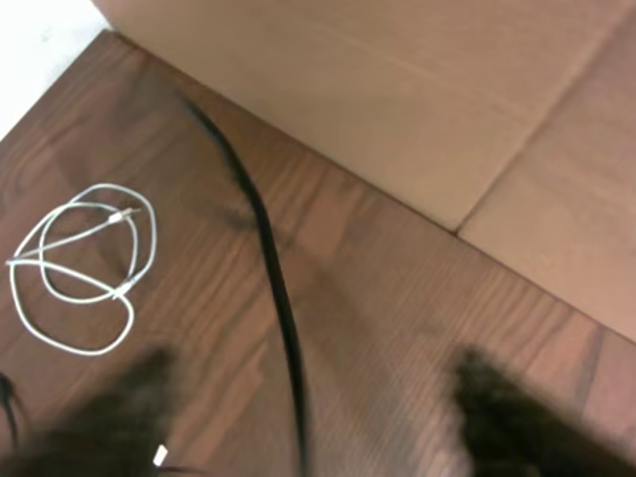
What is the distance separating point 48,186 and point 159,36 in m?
0.178

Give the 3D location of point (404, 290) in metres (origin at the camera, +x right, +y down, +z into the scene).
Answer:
(0.068, 0.041, 0.342)

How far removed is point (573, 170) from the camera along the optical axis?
0.191 m

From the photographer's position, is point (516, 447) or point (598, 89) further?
point (598, 89)

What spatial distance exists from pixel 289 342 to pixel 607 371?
0.761ft

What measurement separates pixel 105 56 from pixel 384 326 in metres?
0.387

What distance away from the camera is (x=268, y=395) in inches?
12.96

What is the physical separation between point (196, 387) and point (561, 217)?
0.914ft

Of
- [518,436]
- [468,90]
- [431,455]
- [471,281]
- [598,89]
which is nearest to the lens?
[518,436]

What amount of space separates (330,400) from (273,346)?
60mm

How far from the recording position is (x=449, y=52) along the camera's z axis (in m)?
0.170

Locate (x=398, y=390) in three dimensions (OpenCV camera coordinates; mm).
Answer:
(59, 113, 323)

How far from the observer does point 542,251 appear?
0.913 feet

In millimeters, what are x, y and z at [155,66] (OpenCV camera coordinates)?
(-163, -172, 422)

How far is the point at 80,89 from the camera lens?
426mm

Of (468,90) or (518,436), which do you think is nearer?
(518,436)

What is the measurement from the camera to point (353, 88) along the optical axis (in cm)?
23.3

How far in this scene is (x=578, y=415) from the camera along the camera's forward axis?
30.8cm

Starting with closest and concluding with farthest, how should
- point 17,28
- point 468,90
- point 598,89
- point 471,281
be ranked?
point 598,89 < point 468,90 < point 471,281 < point 17,28

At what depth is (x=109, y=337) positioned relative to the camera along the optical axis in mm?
352

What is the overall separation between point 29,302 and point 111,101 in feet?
0.675

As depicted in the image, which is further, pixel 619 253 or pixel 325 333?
pixel 325 333

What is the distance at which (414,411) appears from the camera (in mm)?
318
